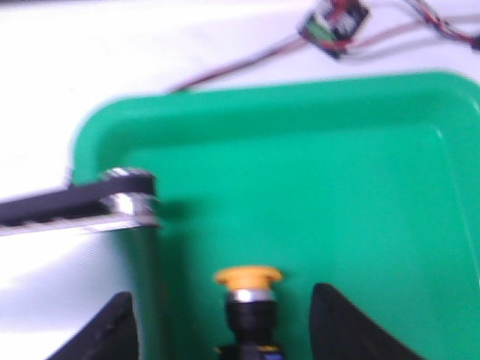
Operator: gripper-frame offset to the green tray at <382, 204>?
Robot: right: 104 mm / down: 32 mm / forward: 173 mm
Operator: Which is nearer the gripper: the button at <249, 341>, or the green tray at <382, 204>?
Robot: the button
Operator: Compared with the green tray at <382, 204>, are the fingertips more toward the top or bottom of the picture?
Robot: bottom
